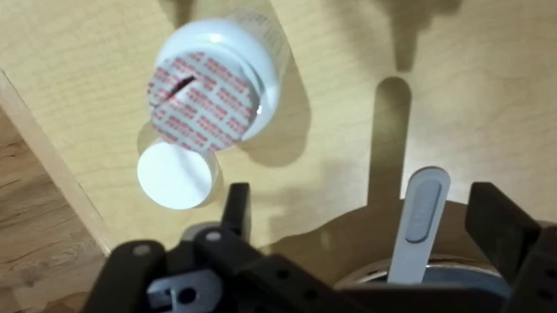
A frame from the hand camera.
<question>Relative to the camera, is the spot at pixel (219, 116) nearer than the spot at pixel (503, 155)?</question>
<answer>yep</answer>
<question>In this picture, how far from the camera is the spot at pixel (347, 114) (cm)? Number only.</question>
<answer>22.5</answer>
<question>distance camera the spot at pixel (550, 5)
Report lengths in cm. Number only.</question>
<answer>19.3</answer>
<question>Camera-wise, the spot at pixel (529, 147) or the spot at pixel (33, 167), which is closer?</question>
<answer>spot at pixel (529, 147)</answer>
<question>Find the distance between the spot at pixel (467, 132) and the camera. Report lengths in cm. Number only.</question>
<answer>22.2</answer>
